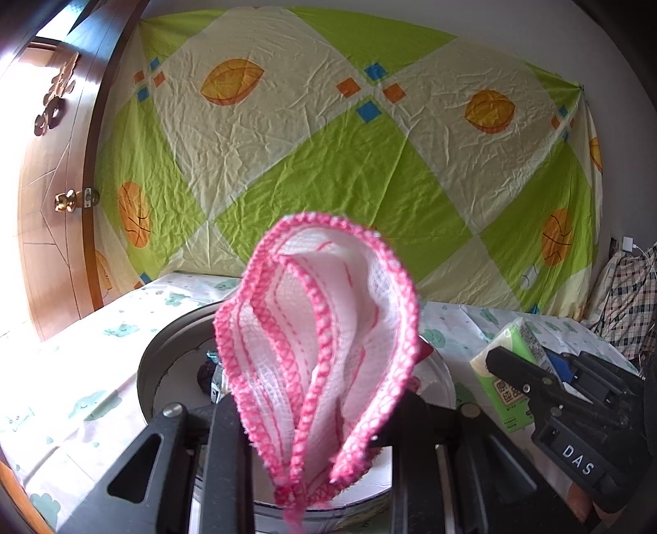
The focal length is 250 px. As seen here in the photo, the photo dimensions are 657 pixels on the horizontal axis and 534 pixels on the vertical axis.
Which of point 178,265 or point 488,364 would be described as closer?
point 488,364

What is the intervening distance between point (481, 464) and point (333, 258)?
0.069 meters

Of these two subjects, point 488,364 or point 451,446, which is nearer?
point 451,446

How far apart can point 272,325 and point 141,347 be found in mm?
309

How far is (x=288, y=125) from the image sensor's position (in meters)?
0.413

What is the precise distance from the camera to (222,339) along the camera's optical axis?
0.215 ft

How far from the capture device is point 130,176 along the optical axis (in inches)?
17.92

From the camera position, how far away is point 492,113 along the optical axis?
1.177 ft

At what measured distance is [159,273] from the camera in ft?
1.827

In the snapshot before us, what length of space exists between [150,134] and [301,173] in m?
0.401

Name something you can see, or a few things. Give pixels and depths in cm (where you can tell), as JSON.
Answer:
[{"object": "round metal basin", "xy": [152, 353], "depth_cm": 18.3}, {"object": "wooden door", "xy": [53, 185]}]

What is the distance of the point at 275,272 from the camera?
0.069 meters

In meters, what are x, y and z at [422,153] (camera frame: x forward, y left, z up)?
(0.410, -0.195, 0.246)

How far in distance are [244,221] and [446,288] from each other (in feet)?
1.519

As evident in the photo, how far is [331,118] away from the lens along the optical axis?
15.89 inches

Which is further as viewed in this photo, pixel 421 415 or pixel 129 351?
pixel 129 351

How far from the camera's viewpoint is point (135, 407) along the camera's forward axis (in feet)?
0.566

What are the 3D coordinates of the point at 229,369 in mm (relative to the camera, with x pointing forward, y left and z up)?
(61, 24, -24)
